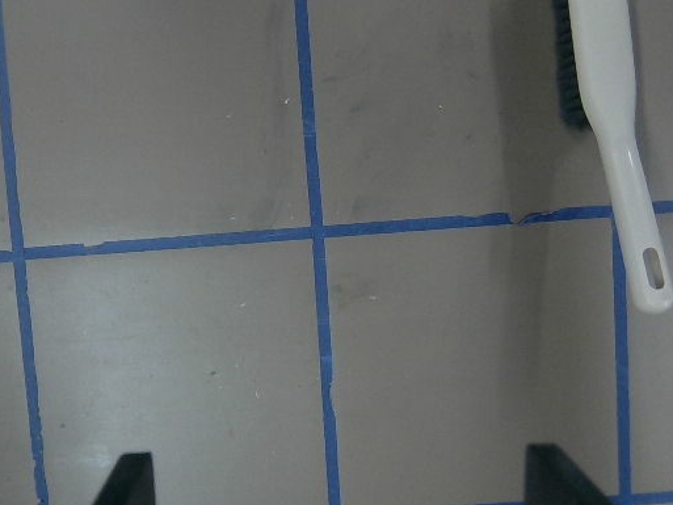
How far is the fingertip position from the brush handle located at (x=644, y=257)? Give it in inches. A rough figure will do. -> Measured from the fingertips, the brush handle located at (x=644, y=257) is 13 inches away.
